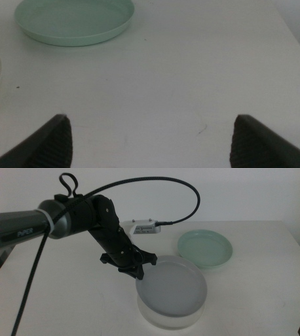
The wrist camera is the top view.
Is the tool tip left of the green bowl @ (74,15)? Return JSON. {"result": false}
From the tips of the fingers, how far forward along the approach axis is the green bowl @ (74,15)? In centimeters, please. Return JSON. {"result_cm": 37.8}
